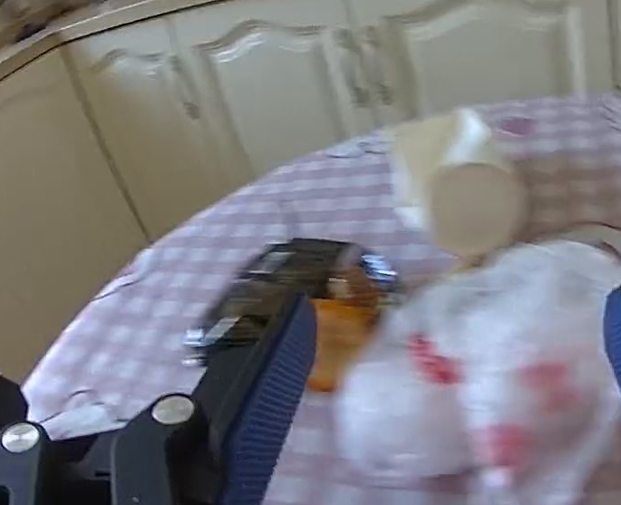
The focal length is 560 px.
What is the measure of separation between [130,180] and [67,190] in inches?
7.31

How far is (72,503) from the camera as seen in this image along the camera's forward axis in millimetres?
77

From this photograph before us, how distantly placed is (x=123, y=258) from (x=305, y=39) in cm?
86.5

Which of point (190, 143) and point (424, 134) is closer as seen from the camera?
point (424, 134)

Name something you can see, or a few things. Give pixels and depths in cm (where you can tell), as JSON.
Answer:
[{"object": "crumpled clear plastic bag", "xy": [489, 383]}, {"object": "tipped cream paper cup", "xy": [467, 189], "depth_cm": 26.1}, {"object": "dark wrapper", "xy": [270, 290]}]

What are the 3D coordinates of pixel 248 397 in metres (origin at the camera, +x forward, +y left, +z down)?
(0.088, 0.011, 0.023)

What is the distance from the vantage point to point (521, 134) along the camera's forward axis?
0.355 meters

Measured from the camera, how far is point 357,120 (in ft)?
3.148

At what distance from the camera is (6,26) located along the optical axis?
1.561 m

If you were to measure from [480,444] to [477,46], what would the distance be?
0.729m

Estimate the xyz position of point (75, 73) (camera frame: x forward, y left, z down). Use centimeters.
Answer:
(126.3, 60.8, -40.5)

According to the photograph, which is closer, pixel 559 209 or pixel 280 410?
pixel 280 410

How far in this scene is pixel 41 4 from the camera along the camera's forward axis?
165.5cm

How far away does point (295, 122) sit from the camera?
3.387 feet

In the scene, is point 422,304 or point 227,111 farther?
point 227,111

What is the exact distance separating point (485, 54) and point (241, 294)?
64.9 cm

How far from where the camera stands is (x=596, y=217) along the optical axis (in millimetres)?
269

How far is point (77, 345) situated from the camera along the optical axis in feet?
1.074
